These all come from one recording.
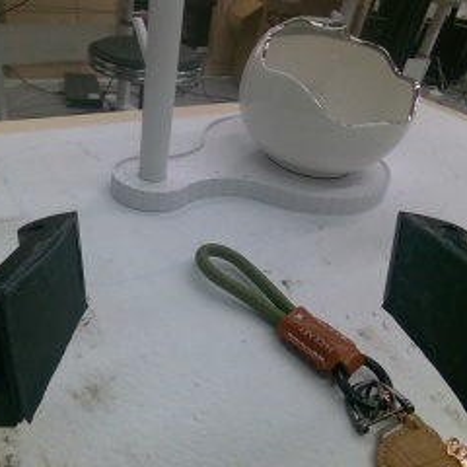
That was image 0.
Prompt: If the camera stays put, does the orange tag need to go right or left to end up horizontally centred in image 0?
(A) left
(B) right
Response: (A)

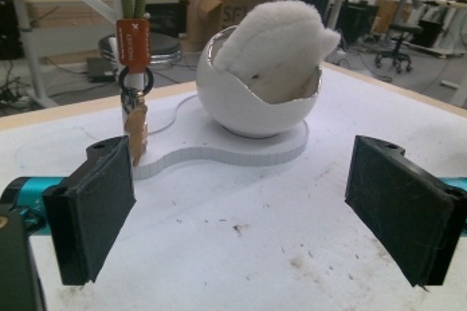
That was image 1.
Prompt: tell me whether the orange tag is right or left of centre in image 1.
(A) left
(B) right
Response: (A)

